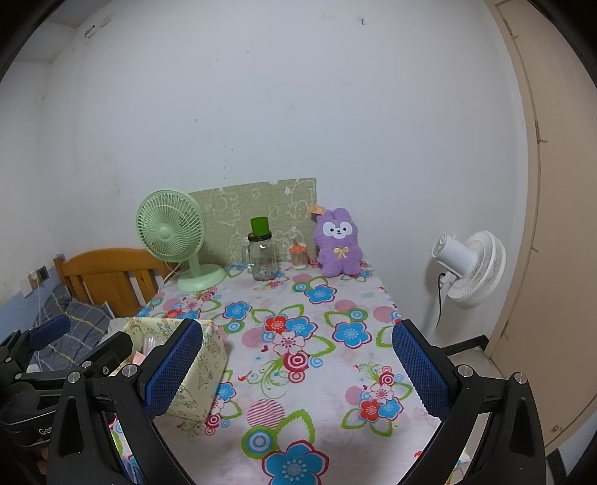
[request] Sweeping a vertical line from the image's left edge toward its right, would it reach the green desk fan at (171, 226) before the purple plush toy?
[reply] Yes.
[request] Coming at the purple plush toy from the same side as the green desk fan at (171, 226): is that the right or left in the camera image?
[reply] Left.
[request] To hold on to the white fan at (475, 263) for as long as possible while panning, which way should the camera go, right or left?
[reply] Right.
